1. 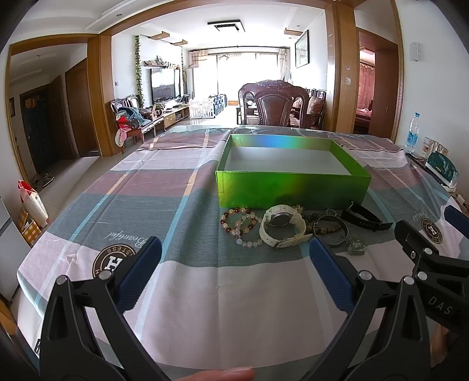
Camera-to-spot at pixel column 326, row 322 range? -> ~13.4 cm
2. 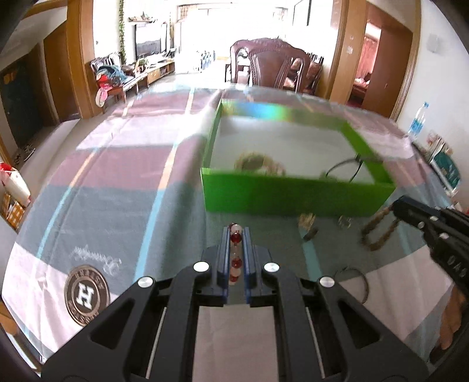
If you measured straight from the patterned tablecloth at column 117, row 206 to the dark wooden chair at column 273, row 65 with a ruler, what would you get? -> ~98.6 cm
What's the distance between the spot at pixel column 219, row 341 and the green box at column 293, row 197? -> ~17.7 cm
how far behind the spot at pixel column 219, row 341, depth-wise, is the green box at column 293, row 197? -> ~7.7 cm
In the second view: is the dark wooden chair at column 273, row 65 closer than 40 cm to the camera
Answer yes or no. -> no
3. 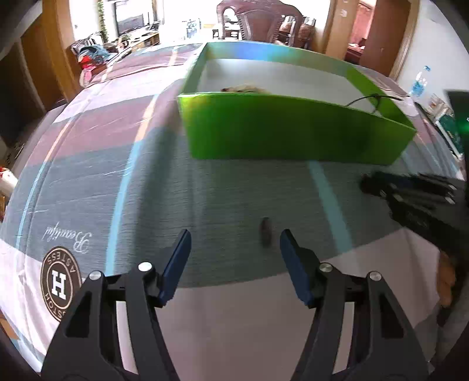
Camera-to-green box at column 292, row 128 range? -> ~14.4 cm
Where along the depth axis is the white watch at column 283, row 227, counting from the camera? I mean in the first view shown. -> ~27.0 cm
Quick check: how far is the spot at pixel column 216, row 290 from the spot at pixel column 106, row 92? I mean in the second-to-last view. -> ~312.9 cm
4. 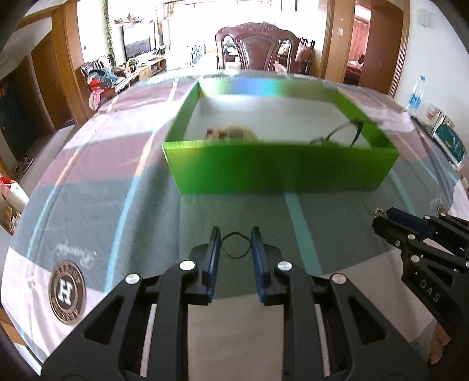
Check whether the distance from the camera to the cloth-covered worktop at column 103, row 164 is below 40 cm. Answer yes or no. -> yes
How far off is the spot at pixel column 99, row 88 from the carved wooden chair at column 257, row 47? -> ~259.4 cm
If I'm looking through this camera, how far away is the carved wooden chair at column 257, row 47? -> ~74.4 cm
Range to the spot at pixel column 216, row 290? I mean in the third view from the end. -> ~6.5 cm
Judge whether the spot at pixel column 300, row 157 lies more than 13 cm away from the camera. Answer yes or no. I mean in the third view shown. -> yes
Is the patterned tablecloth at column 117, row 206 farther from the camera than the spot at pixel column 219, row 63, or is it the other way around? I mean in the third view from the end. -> the spot at pixel column 219, row 63
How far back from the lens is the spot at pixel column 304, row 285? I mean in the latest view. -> ~6.1 cm
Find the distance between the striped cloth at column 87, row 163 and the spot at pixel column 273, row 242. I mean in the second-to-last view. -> ~22.9 cm
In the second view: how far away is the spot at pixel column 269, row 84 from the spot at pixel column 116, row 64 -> ~330.9 cm
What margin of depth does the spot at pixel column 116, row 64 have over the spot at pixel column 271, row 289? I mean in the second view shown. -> ~220.5 cm
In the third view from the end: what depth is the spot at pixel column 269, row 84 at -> ~88.4 cm
